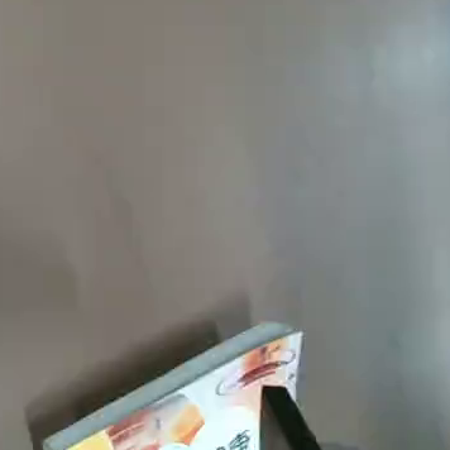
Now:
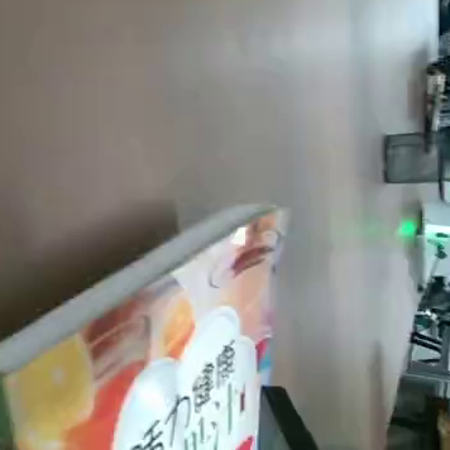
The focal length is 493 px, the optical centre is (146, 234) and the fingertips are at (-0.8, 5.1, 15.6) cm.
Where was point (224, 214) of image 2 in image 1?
[243, 336]
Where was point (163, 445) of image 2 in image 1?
out of view
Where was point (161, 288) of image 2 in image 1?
[169, 400]
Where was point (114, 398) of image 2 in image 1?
out of view
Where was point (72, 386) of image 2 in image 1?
out of view
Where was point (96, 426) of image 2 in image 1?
out of view
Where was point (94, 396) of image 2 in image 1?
out of view
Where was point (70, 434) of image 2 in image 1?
out of view
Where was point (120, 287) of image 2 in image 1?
[140, 399]
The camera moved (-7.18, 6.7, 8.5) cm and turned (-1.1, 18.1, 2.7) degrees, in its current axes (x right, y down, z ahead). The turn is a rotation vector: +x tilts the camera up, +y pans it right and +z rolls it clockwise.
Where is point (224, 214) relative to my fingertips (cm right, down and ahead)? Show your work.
Same point in image 1: (243, 336)
Lens distortion: small
With the camera's turn undone = (243, 336) rotated by (1.1, -18.1, -2.7) degrees = (90, 324)
Parallax in x = 90 - 224 = -134 px
Pixels from centre = 90 - 146 = -56 px
Depth = (focal length * move right - pixels from centre * move ahead) / parallax = (493 * (-7.18) - (-56) * 8.5) / (-134) = (-3539.74 - (-476)) / (-134) = -3063.74 / (-134) = 22.9 cm
Right of the camera = (x - centre x) * depth / focal length = (224 - 146) * 22.9 / 493 = 3.6 cm
Down from the camera = (y - centre y) * depth / focal length = (214 - 234) * 22.9 / 493 = -0.9 cm
Offset = (right, down, depth) - fingertips = (3.6, -0.9, 22.9) - (-0.8, 5.1, 15.6) = (4.4, -6.0, 7.3) cm
Would the fingertips close on that exact spot? no
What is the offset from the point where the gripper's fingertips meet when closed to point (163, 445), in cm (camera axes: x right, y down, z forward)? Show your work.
Same point in image 1: out of view, so can't triangulate
Depth by eye: about 18.9 cm
Right of the camera = (x - centre x) * depth / focal length = (163 - 146) * 18.9 / 493 = 0.7 cm
Down from the camera = (y - centre y) * depth / focal length = (445 - 234) * 18.9 / 493 = 8.1 cm
Offset = (right, down, depth) - fingertips = (0.7, 8.1, 18.9) - (-0.8, 5.1, 15.6) = (1.5, 3.0, 3.3) cm
Would the fingertips close on that exact spot? no
